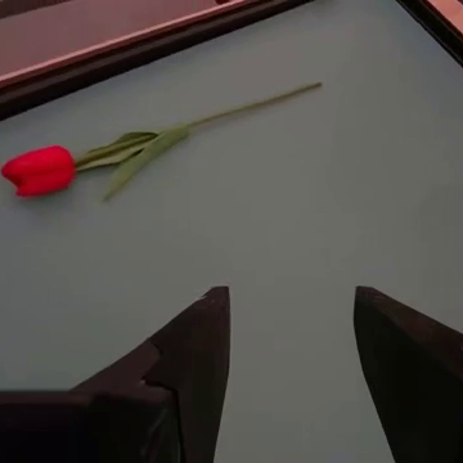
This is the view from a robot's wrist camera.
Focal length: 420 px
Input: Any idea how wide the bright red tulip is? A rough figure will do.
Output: 3 cm.
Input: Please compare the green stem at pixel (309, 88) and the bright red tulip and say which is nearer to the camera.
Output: The bright red tulip.
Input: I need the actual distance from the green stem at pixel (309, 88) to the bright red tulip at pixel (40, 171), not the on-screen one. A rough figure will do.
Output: 29 cm.
